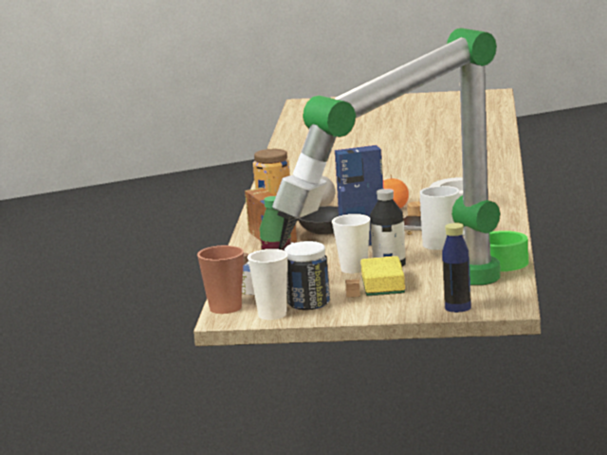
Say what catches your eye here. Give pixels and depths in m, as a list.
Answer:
- cup (223, 277): 3.121 m

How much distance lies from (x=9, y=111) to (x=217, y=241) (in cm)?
104.6

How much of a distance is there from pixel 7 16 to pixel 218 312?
3284 mm

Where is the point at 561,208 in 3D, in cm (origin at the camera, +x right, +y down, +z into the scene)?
(82.8, -6.3, 579.6)

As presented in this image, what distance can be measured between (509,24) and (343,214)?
11.796ft

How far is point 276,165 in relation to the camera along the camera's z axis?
3.61 meters

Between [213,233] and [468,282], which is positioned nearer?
[468,282]

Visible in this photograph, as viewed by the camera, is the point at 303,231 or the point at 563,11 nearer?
the point at 303,231

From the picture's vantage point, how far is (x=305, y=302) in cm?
312.8

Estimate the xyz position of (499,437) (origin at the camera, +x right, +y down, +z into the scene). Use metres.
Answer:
(0.448, 0.481, 4.123)

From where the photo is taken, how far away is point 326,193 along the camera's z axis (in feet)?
12.13

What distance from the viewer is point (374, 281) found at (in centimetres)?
317.7

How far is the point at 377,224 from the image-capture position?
3298 millimetres

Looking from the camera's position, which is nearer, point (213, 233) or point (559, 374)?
point (559, 374)

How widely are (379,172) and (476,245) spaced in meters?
0.32

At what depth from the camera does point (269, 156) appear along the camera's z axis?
141.98 inches

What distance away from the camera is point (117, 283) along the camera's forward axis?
17.624 ft

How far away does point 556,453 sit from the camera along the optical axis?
4.02 m
